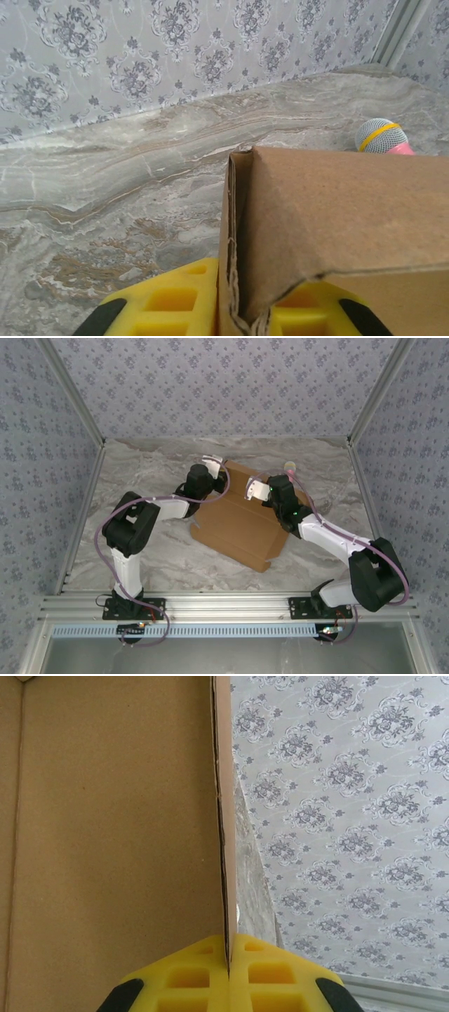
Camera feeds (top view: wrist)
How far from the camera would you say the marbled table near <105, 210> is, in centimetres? 24.8
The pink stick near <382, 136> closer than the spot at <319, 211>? No.
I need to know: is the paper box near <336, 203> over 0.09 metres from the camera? No.
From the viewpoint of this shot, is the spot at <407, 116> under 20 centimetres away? No.
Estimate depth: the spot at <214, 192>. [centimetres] 27.7
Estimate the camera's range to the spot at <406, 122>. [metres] 0.412
